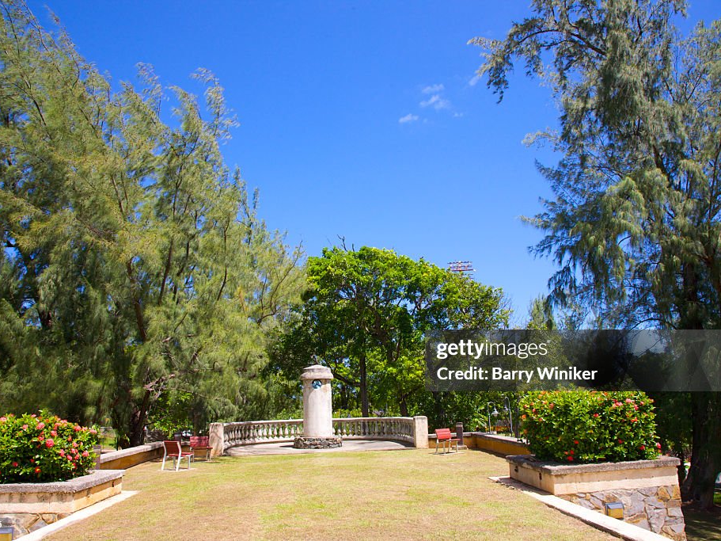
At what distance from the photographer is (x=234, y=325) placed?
53.0ft

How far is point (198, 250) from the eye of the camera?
1628cm

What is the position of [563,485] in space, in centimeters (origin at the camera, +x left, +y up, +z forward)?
(-280, -297, 763)

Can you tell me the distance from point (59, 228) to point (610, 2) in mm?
16082

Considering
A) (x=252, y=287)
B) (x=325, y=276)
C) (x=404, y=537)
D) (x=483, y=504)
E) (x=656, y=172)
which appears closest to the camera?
(x=404, y=537)

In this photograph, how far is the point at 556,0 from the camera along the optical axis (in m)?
16.6

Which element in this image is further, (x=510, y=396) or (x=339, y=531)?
(x=510, y=396)

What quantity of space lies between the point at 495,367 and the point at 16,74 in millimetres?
24197

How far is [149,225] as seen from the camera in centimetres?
1576

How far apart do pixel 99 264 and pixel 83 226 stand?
1.16 metres

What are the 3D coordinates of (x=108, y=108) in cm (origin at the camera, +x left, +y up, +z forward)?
(739, 476, 1580)

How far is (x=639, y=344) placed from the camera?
15208 millimetres

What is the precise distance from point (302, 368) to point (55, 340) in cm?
1526

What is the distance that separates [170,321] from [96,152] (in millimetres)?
5033

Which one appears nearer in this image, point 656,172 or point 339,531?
point 339,531

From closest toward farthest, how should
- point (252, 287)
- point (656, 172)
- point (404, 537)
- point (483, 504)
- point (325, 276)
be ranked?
point (404, 537), point (483, 504), point (656, 172), point (252, 287), point (325, 276)

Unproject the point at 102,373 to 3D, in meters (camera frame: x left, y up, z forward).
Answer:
(6.74, -2.69, 14.06)

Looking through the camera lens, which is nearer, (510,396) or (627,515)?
(627,515)

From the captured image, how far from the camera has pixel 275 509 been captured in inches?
281

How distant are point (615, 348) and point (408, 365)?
39.9ft

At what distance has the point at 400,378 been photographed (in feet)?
86.0

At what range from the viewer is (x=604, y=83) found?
49.3 ft

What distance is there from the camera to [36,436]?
7.26 m
